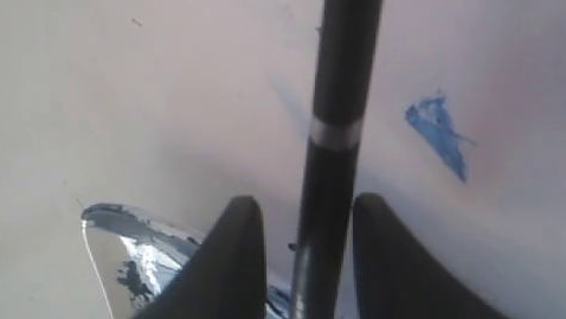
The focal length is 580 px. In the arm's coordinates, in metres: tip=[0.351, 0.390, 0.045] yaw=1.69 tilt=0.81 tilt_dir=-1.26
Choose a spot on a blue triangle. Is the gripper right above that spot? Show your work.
Blue triangle: pixel (437, 133)
Spot straight below the gripper: (411, 172)
Gap right in the image ≈ 0.006 m
Gap up in the image ≈ 0.013 m
Image right, in the arm's axes = (cos(yaw), sin(yaw)) = (cos(1.69), sin(1.69)) = (-0.119, 0.993)
Image up, in the arm's axes = (-sin(yaw), cos(yaw)) = (-0.993, -0.119)
Move = gap right × image right + gap up × image up = 0.006 × (-0.119, 0.993) + 0.013 × (-0.993, -0.119) = (-0.014, 0.004) m
New position = tip + move = (0.351, 0.390) + (-0.014, 0.004) = (0.337, 0.394) m
Length of the move = √((-0.014)² + 0.004²) = 0.015 m
Lined up (within 0.02 m)? 0.015 < 0.02, so yes
